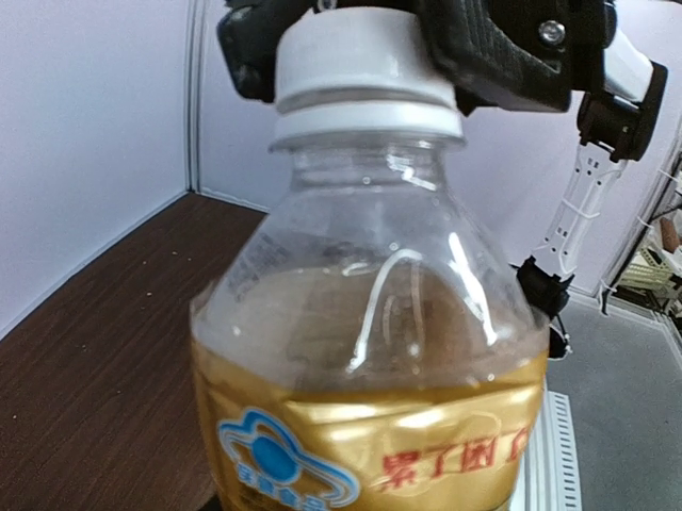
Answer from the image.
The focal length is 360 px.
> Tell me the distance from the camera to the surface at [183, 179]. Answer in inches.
~31.4 in
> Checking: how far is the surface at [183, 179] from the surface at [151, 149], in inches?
~5.9 in
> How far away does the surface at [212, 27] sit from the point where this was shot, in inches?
~24.4 in
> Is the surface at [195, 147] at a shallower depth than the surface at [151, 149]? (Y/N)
N
